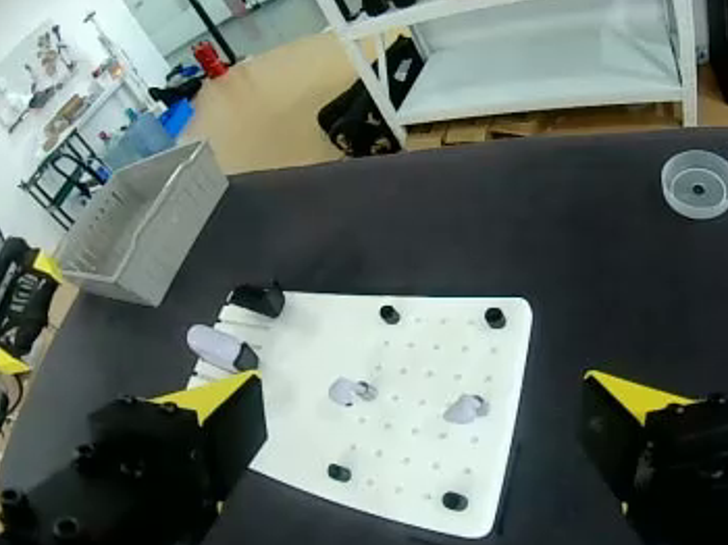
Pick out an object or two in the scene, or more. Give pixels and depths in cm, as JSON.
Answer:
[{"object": "board", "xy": [423, 346], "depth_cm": 30.0}]

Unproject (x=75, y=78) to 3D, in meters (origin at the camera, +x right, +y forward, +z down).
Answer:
(-2.984, 3.395, -1.787)

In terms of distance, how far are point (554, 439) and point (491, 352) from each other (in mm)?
71

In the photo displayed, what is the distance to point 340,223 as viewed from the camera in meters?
0.435

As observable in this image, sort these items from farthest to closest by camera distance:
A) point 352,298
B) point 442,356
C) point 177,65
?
point 177,65
point 352,298
point 442,356

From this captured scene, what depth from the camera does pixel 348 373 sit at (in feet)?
1.041

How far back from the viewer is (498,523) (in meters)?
0.213

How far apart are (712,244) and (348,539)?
1.026 feet

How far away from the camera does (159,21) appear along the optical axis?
12.661 feet

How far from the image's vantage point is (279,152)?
226.2cm

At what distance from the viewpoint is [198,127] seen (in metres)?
3.316

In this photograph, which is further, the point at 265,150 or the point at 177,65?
the point at 177,65

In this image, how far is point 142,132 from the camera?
2566 mm

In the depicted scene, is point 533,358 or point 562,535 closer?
point 562,535

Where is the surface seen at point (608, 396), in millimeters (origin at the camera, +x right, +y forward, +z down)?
(53, 85, 29)

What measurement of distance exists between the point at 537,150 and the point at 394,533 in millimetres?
330

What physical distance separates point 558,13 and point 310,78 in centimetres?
177.0

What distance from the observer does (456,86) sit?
159.2 cm
